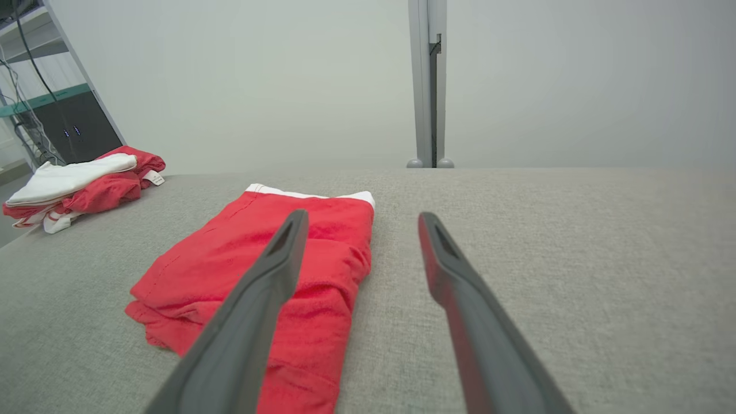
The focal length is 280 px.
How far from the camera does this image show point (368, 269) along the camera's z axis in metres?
0.207

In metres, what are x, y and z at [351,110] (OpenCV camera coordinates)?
(-0.036, -0.220, 0.655)

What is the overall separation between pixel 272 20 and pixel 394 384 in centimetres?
69.8

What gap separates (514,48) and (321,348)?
1.923 ft

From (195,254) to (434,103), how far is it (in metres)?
0.561

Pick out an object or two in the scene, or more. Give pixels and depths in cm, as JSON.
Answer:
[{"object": "garment", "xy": [222, 257], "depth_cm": 19.6}]

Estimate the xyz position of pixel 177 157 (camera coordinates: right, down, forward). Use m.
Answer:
(-0.623, -0.152, 0.908)

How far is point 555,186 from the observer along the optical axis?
30.3 centimetres

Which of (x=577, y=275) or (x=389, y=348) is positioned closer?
(x=389, y=348)

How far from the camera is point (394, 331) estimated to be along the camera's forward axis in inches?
7.08

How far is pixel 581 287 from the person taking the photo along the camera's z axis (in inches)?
7.36

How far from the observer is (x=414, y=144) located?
2.165 feet

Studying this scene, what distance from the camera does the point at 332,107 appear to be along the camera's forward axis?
2.177 feet

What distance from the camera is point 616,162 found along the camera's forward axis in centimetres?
55.6

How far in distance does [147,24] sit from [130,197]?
546 millimetres

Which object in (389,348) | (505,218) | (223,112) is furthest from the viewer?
(223,112)

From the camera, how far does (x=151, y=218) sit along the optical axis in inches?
14.23
